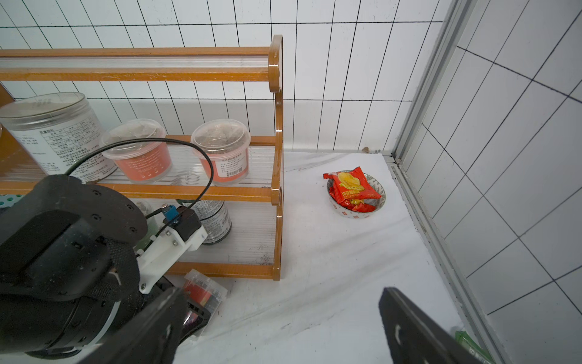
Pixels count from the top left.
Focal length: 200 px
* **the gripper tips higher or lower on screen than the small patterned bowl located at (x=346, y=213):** Lower
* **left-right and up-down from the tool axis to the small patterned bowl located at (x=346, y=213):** Right: 12.2 cm / down: 14.3 cm
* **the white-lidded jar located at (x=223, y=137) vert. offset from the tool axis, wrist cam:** Up: 1.7 cm
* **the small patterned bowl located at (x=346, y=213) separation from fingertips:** 33.1 cm
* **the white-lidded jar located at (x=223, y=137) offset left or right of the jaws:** Left: 8.3 cm
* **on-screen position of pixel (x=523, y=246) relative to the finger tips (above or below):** Above
